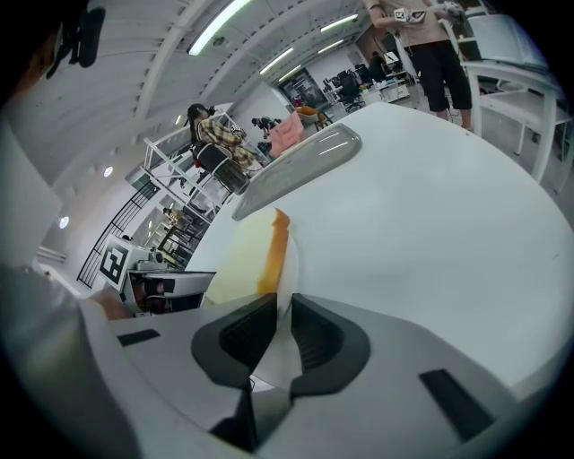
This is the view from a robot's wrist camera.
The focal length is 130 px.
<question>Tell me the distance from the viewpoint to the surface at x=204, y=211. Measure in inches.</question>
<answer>around 82.7 in</answer>
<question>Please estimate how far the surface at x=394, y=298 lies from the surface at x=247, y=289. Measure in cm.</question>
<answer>around 12.3 cm</answer>
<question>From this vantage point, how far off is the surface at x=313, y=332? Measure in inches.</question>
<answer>around 2.9 in</answer>
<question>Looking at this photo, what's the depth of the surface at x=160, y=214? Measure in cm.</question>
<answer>around 533.4 cm</answer>
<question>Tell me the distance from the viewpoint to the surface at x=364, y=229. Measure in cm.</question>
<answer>around 12.0 cm</answer>
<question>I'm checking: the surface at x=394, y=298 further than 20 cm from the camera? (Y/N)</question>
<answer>N</answer>
